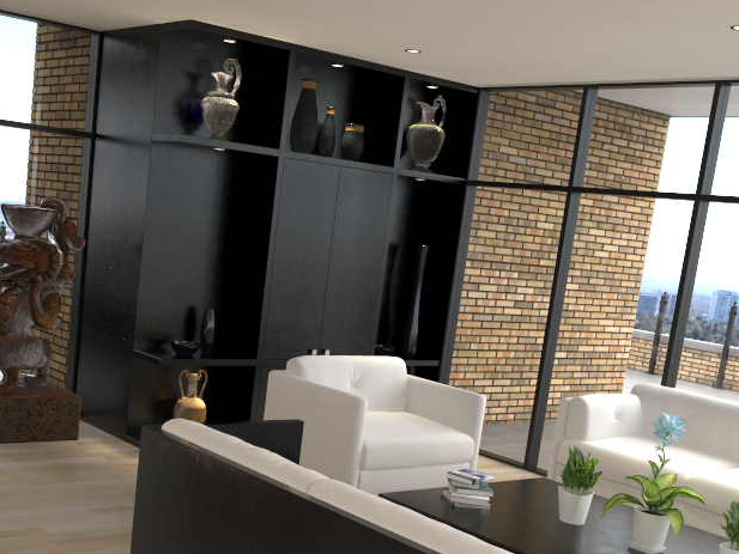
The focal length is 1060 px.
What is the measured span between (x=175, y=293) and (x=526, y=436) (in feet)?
9.12

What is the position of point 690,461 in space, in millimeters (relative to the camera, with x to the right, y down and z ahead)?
(1807, 1046, 6060)

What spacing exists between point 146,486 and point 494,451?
436 centimetres

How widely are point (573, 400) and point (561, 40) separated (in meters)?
2.05

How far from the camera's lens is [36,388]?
6.92 metres

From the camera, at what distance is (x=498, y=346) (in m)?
8.10

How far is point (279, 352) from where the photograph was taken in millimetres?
7365

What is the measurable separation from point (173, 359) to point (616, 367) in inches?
118

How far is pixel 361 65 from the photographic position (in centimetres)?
755

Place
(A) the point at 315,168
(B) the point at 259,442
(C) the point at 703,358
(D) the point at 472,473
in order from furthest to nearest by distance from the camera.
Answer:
(A) the point at 315,168 > (C) the point at 703,358 > (D) the point at 472,473 > (B) the point at 259,442

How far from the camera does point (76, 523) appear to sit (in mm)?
5117

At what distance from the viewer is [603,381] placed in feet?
24.2

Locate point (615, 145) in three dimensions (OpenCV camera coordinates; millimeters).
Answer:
(1641, -867, 7472)

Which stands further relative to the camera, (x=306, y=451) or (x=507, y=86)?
(x=507, y=86)

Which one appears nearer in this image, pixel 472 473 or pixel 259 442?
pixel 259 442

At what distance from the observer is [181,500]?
3932 millimetres

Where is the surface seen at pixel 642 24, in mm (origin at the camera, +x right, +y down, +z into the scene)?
(1312, -1206, 5467)

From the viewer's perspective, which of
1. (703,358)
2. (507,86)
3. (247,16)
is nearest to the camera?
(247,16)

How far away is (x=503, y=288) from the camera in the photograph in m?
8.10

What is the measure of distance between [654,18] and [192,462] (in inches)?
122

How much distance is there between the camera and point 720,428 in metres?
6.31

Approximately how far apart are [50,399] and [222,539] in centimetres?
338

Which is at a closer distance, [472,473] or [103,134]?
[472,473]
